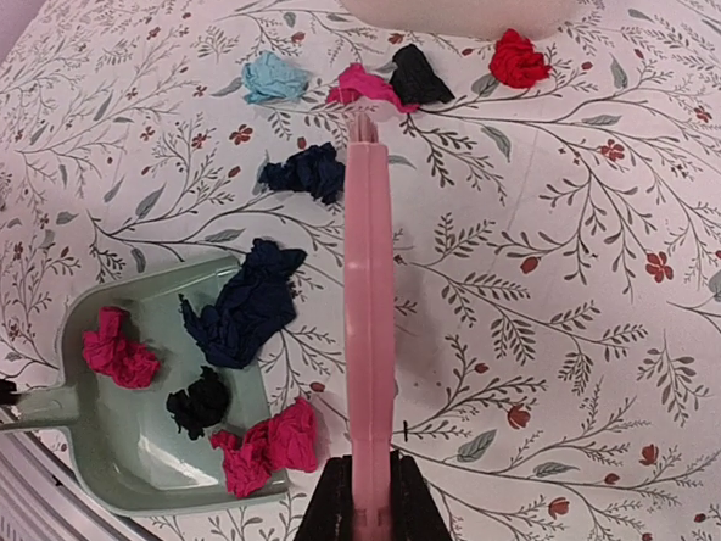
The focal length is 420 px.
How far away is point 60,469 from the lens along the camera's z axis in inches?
9.32

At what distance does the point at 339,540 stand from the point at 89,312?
22.7 centimetres

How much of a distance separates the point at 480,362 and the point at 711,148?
214mm

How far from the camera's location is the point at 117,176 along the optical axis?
0.288m

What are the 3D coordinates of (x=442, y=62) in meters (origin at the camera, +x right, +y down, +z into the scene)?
(0.055, -0.139, 0.251)

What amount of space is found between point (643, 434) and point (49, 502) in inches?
16.36

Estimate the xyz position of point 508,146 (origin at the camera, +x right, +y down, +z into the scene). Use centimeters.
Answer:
(8.7, -7.3, 22.7)

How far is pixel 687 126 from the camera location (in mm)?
205

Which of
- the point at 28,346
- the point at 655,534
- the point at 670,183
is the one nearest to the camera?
the point at 655,534

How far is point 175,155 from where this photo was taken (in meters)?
0.278

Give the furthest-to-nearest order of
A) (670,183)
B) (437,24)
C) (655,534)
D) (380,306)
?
(437,24)
(670,183)
(655,534)
(380,306)

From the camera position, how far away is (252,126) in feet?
0.881

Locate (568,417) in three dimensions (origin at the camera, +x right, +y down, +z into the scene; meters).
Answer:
(0.106, 0.076, 0.186)

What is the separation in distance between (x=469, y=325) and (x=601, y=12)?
0.857 feet

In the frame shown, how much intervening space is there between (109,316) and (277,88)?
0.179m

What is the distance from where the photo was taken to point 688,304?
0.183 m

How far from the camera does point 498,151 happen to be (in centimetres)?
22.8

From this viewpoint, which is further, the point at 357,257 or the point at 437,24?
the point at 437,24

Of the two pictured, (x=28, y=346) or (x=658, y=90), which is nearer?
(x=658, y=90)

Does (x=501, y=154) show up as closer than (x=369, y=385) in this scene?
No

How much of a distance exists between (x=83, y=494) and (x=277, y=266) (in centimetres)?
22.9

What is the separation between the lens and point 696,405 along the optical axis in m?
0.169

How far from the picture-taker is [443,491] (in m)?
0.189
